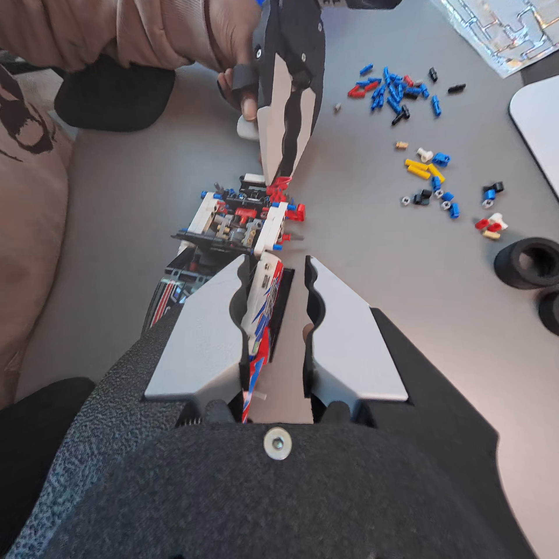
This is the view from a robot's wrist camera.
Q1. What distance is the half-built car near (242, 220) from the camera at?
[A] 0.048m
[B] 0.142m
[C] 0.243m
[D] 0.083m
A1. C

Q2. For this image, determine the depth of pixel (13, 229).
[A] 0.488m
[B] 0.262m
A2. B

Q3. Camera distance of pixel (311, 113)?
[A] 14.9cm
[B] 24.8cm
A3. B

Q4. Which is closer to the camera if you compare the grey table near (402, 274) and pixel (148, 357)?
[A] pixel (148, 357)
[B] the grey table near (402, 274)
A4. A

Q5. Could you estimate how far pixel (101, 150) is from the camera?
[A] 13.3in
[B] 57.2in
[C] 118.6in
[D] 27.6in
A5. A

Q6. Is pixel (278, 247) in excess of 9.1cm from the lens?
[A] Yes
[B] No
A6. A

